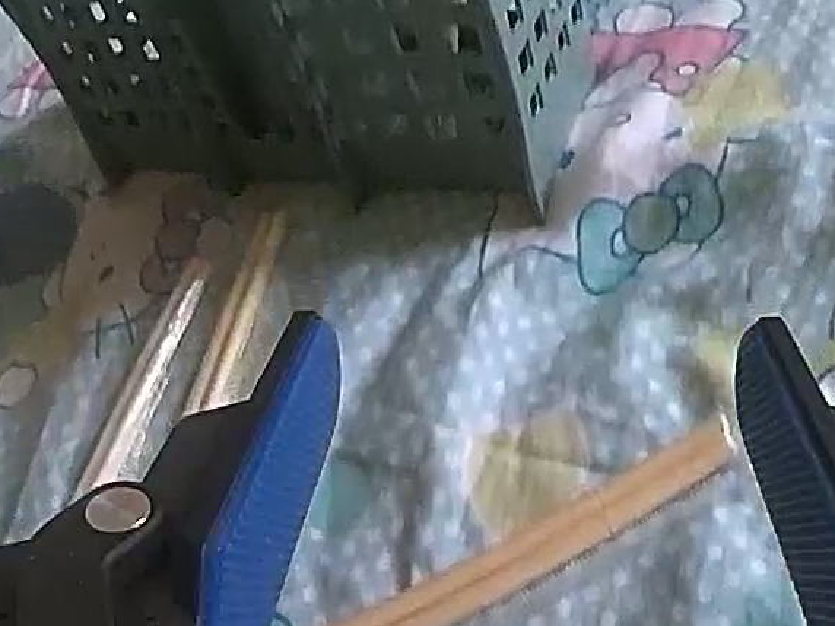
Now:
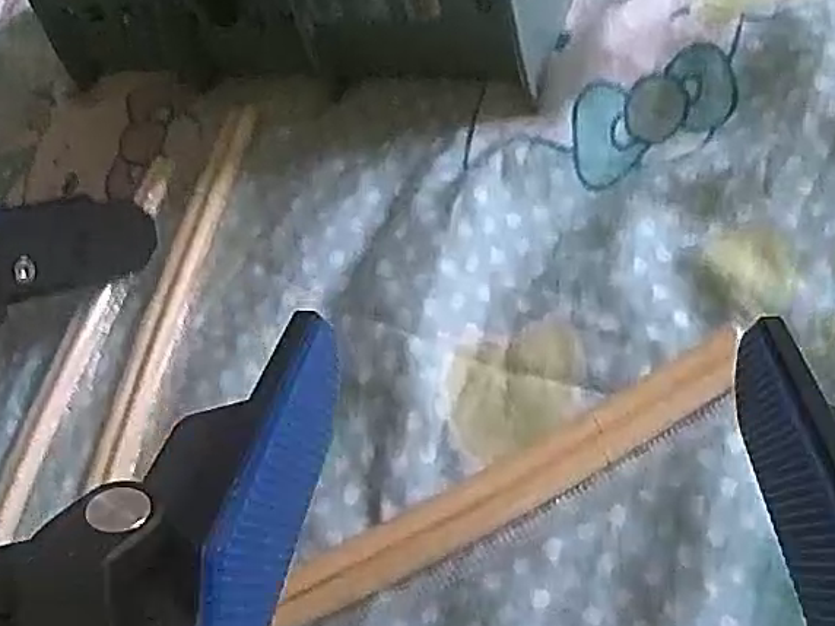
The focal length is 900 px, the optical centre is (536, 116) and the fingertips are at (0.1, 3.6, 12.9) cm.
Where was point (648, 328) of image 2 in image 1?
[644, 418]
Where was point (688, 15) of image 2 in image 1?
[680, 137]
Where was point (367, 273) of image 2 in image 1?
[394, 369]
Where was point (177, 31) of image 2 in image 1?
[208, 138]
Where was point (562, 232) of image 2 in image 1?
[568, 333]
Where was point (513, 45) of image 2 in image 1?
[522, 165]
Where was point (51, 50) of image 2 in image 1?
[83, 147]
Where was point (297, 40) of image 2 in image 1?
[323, 152]
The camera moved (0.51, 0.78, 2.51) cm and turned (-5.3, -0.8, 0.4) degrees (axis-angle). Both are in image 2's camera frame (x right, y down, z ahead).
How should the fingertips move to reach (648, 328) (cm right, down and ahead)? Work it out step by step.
In image 1: (644, 418)
Lens distortion: small
Without the rotation = (644, 418) rotated by (5.3, 0.8, -0.4) degrees = (656, 328)
Shift in x = 656 - 648 = 8 px, too small to triangulate
Depth by eye ~ 16.8 cm
Right of the camera = (x - centre x) * depth / focal length = (648 - 536) * 16.8 / 900 = 2.1 cm
Down from the camera = (y - centre y) * depth / focal length = (328 - 116) * 16.8 / 900 = 4.0 cm
Offset = (right, down, depth) - fingertips = (2.1, 4.0, 16.8) - (0.1, 3.6, 12.9) = (2.0, 0.4, 3.9) cm
Between the fingers? no
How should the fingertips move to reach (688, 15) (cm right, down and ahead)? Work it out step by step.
In image 1: (680, 137)
Lens distortion: too large to triangulate
Depth by eye ~ 21.5 cm
Right of the camera = (x - centre x) * depth / focal length = (688 - 536) * 21.5 / 900 = 3.6 cm
Down from the camera = (y - centre y) * depth / focal length = (15 - 116) * 21.5 / 900 = -2.4 cm
Offset = (right, down, depth) - fingertips = (3.6, -2.4, 21.5) - (0.1, 3.6, 12.9) = (3.5, -6.0, 8.6) cm
Between the fingers? no
